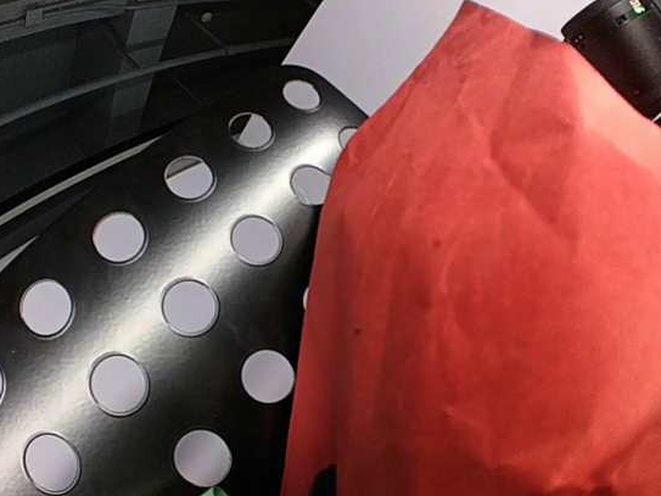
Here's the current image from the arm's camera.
Camera distance of point 214,228? Give it in inches. -> 6.8 in
Camera distance of point 184,419? Give it in inches. -> 5.6 in
Camera distance of point 255,38? Give it in inches. -> 122.1 in
Camera distance of point 247,418? Give it in inches. -> 5.9 in
